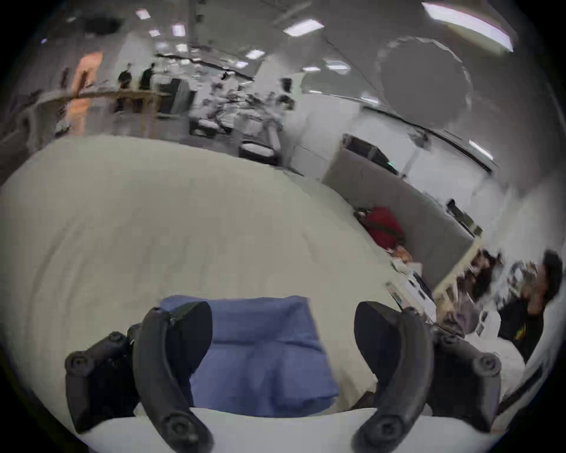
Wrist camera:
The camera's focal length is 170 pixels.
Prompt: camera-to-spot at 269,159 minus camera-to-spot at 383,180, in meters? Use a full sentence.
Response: The extra depth of the spot at 269,159 over the spot at 383,180 is 1.417 m.

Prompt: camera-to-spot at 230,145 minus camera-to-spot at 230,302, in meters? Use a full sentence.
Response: The extra depth of the spot at 230,145 over the spot at 230,302 is 2.974 m.

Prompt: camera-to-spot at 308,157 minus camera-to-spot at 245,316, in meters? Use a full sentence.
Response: The extra depth of the spot at 308,157 over the spot at 245,316 is 2.878 m.

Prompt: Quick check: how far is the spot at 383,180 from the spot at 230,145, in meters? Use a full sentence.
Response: From the spot at 383,180 to the spot at 230,145 it is 3.235 m.

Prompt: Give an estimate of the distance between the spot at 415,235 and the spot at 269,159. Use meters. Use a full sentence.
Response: As the crow flies, the spot at 415,235 to the spot at 269,159 is 2.125 m.

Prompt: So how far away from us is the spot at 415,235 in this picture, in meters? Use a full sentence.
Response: The spot at 415,235 appears at a camera distance of 0.722 m.

